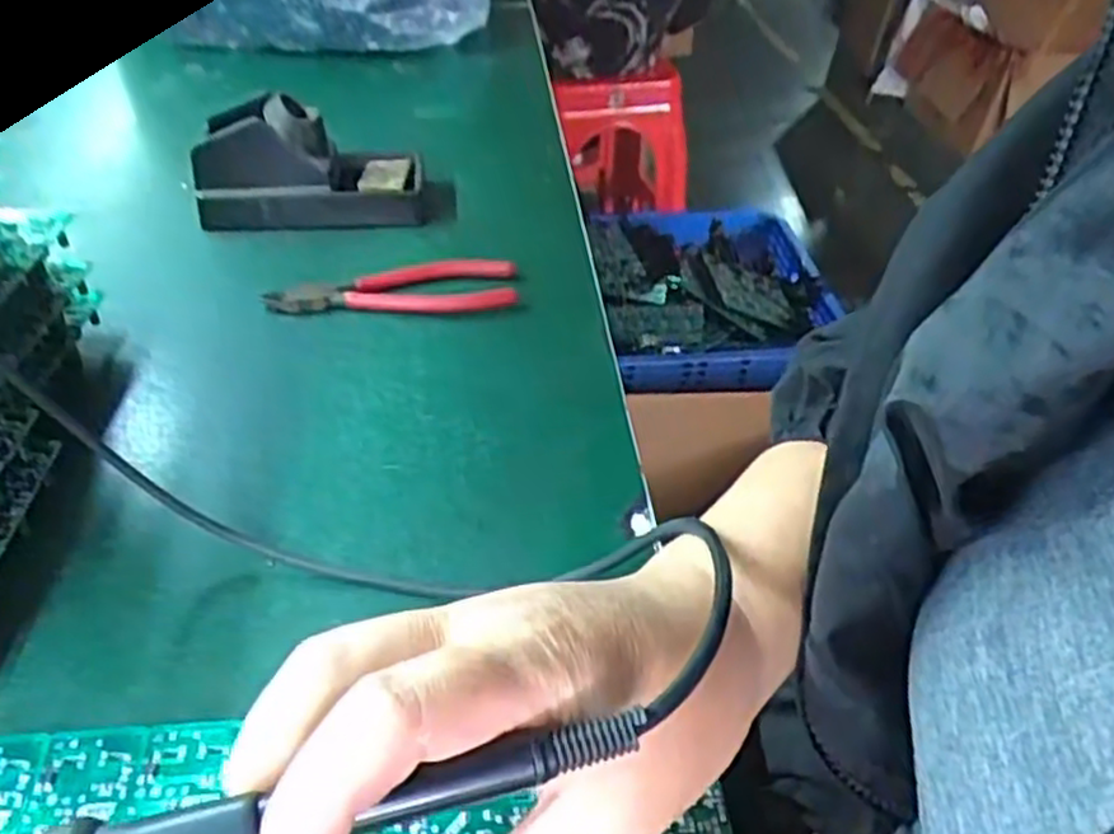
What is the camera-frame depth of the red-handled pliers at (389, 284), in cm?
52.5
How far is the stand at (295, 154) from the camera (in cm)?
56.8
